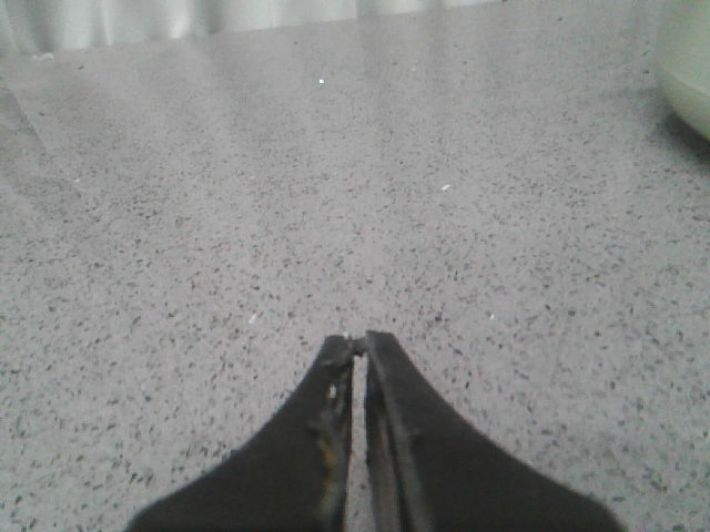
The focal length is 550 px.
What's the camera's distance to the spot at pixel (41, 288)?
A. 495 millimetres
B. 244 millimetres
B
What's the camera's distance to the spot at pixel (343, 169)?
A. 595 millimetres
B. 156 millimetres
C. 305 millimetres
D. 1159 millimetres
C
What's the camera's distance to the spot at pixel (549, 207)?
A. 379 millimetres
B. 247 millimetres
B
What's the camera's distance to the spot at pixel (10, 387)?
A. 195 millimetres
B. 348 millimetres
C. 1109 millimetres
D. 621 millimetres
A
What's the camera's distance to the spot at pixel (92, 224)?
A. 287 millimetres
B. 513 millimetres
A
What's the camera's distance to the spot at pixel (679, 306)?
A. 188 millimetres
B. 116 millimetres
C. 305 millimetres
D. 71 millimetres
A
